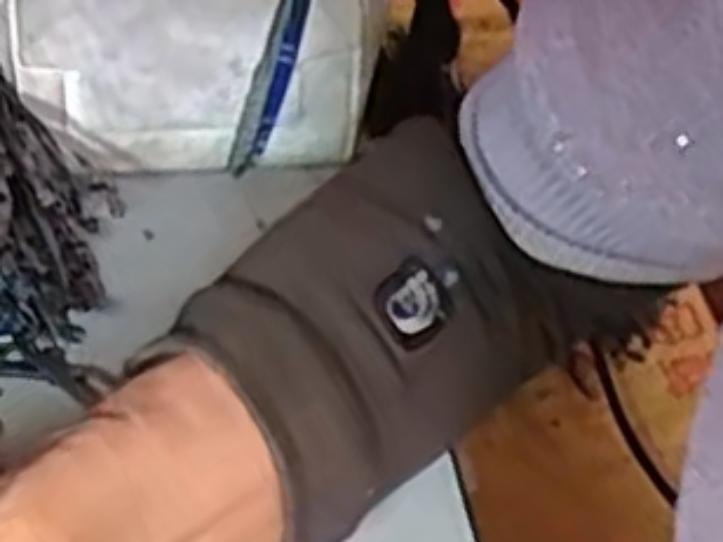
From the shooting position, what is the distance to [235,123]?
47.0 centimetres

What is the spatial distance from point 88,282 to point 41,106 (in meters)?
0.07

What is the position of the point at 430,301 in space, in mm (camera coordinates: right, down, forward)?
(17, 7, 343)

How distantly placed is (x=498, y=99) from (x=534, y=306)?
0.05 metres

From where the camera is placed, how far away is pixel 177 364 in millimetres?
301

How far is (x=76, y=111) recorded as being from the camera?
455mm

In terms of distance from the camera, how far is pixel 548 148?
33.3 centimetres

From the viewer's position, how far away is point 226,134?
1.550 ft

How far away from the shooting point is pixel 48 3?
1.412 ft

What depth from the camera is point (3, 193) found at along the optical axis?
400mm

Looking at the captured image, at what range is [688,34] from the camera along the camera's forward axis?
272mm

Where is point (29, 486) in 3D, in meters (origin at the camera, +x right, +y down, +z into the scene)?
(-0.062, 0.040, 0.257)

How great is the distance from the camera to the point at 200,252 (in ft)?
1.50

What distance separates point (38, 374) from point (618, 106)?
7.51 inches

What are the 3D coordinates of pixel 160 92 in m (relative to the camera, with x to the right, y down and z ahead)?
(-0.067, -0.059, 0.458)

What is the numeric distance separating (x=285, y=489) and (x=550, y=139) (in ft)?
0.34

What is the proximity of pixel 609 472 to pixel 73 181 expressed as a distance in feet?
1.17
